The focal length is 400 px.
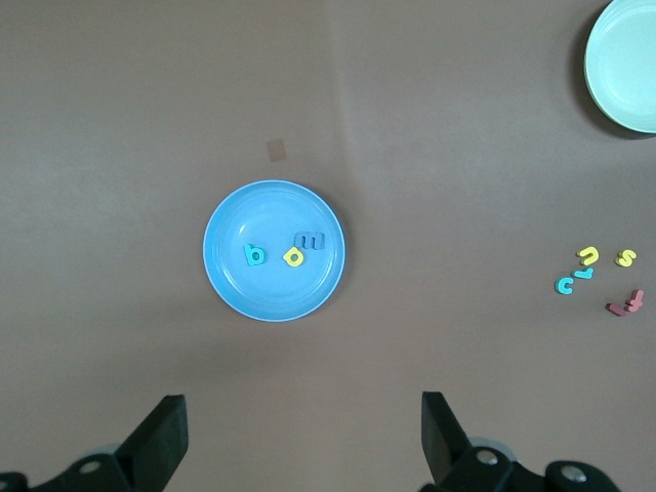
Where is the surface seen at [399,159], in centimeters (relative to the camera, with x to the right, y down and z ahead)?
(9.6, -12.9, 56.3)

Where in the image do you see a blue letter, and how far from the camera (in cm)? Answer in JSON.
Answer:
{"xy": [309, 241], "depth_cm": 56.7}

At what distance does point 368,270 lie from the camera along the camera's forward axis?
57.7cm

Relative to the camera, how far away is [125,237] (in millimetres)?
577

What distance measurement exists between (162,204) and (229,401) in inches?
12.16

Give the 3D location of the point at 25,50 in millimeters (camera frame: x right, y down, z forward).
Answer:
(-429, -280, 553)

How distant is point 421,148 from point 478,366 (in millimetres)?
331

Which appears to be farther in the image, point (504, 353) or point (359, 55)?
point (504, 353)

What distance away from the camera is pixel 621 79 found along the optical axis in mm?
545

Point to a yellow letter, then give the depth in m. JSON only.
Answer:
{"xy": [295, 257], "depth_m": 0.568}

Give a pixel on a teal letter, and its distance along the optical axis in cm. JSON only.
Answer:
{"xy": [254, 255], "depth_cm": 57.0}

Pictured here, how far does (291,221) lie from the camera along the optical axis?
56.8 centimetres

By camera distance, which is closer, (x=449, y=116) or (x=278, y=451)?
(x=449, y=116)

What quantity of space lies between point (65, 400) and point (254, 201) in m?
0.42

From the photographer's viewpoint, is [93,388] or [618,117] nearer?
[618,117]

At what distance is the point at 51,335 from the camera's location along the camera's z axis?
1.940 feet

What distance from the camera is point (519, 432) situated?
597 mm

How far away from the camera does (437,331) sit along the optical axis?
0.58 meters

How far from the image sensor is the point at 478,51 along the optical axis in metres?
0.55

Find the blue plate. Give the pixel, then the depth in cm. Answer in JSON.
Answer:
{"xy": [231, 219], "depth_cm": 56.2}

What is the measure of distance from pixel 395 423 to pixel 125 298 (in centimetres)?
44.4
